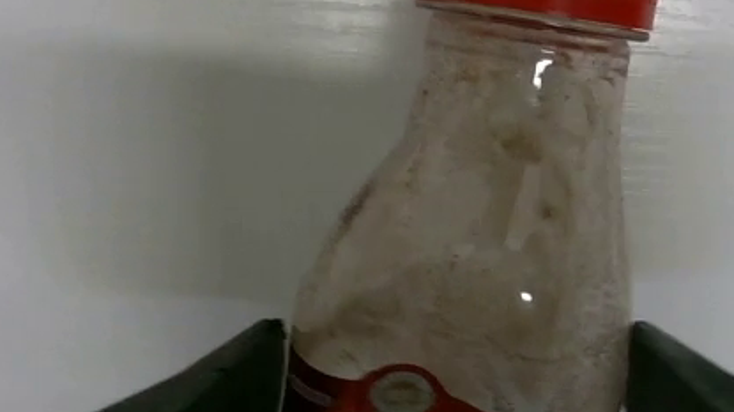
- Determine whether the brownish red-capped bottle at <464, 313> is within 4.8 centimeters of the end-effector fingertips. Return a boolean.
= true
